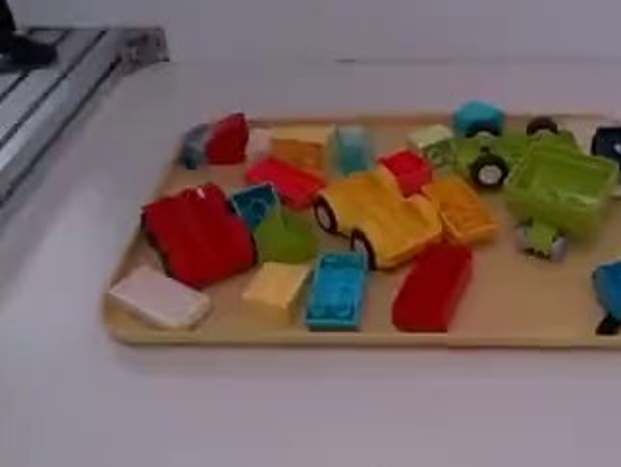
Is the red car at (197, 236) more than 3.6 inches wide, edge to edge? no
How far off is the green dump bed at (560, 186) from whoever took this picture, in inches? approximately 20.6 inches
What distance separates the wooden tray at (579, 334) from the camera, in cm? approximately 46.5 centimeters
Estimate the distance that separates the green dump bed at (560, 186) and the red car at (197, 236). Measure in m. approximately 0.251 meters
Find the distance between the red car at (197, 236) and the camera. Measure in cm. approximately 51.6 centimeters
